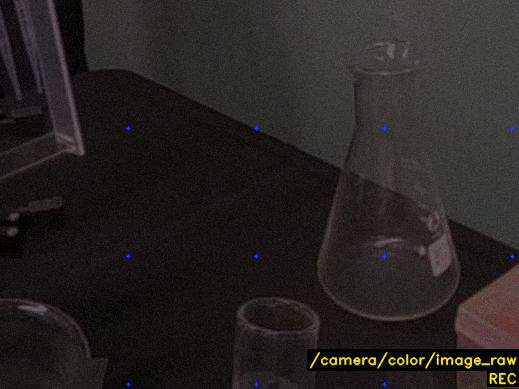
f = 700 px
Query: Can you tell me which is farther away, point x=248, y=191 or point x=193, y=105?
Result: point x=193, y=105
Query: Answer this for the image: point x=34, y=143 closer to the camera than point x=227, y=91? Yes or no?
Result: yes
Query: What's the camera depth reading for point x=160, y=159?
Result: 24.5 in
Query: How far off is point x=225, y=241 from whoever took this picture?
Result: 19.8 in
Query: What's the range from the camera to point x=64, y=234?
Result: 21.0 in
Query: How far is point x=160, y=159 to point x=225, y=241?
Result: 5.9 in
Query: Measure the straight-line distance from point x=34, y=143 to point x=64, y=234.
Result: 5.5 in
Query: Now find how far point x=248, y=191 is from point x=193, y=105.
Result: 7.7 in
